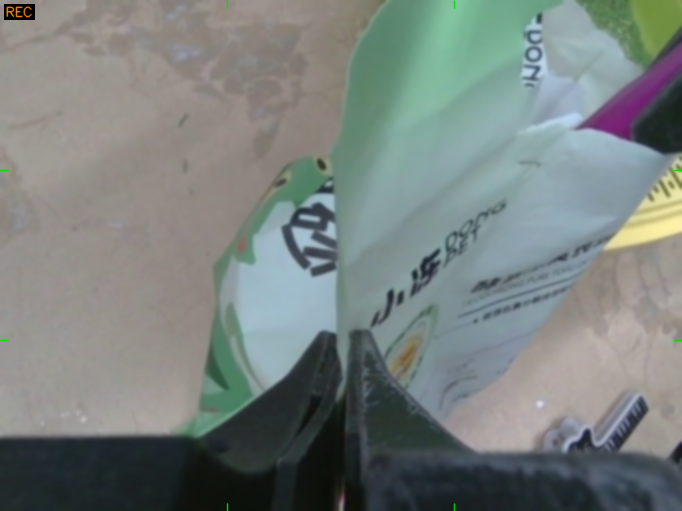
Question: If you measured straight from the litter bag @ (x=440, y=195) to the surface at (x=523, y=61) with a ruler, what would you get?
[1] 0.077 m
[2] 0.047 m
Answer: 2

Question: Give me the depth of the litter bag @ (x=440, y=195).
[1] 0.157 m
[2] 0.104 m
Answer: 1

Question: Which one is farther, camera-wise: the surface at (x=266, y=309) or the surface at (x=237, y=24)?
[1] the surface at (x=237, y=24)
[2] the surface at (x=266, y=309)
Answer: 1

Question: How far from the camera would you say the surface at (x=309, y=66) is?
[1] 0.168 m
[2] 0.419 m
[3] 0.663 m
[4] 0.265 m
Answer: 2

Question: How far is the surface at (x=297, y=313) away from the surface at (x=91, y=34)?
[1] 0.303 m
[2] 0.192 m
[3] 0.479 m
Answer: 1

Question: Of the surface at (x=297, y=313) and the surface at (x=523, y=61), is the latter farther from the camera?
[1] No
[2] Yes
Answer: 1

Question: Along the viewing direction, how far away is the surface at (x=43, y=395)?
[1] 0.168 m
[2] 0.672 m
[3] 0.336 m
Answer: 3

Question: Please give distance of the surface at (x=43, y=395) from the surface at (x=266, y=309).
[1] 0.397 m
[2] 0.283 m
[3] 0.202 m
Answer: 3

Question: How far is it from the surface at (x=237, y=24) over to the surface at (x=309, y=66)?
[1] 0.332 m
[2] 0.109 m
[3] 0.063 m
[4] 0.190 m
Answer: 3

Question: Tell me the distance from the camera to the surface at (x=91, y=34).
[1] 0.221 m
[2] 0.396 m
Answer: 2

